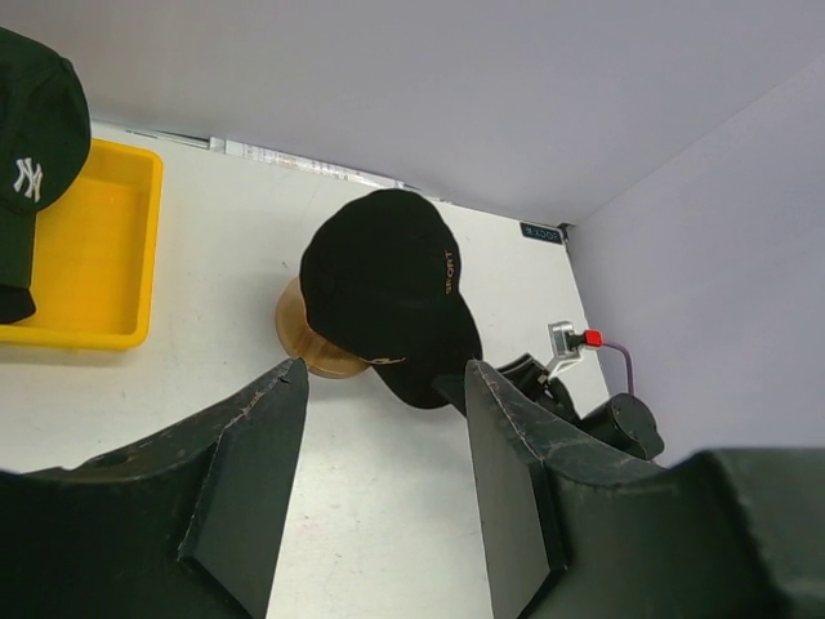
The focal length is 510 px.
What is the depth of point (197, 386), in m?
0.577
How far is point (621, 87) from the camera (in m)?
0.735
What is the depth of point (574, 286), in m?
0.994
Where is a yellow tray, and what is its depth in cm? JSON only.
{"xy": [96, 235], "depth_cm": 58.5}
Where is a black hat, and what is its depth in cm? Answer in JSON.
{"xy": [382, 263], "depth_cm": 49.4}
